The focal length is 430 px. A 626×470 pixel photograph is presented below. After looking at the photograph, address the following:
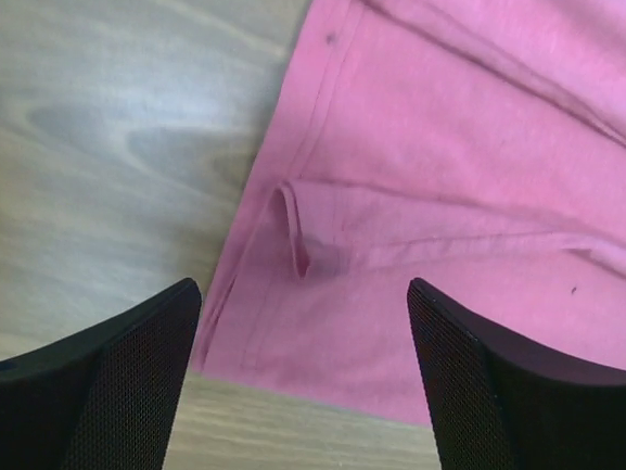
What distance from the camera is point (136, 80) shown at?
16.5 cm

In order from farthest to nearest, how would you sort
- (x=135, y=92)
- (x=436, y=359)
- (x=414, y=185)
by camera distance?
(x=414, y=185), (x=135, y=92), (x=436, y=359)

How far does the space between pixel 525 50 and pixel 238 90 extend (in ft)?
0.415

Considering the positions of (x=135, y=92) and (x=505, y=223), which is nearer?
(x=135, y=92)

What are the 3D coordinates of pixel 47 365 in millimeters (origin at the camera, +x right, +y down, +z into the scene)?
(-48, 23, 76)

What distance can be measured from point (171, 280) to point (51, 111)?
0.263 feet

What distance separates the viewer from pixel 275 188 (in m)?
0.181

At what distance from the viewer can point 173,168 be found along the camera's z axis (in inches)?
6.84

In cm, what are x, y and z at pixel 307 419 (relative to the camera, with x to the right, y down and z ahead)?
(-0.3, 9.0, 20.6)

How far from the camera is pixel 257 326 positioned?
19.2cm

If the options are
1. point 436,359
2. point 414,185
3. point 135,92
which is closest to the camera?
point 436,359

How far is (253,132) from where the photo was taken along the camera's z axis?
17.6 cm

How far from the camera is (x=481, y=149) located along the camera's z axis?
0.627ft

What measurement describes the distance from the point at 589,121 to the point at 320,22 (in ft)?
0.438

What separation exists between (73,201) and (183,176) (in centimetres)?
4.5

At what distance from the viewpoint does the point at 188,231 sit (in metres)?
0.179

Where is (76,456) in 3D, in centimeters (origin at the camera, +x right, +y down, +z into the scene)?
(-4.2, 3.9, 7.5)

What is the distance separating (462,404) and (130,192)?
145mm

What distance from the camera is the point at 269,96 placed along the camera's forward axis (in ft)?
0.571

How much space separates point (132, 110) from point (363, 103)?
93 mm

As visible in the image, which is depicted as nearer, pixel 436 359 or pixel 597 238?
pixel 436 359

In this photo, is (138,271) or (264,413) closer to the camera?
(138,271)

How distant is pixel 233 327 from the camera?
19.1cm
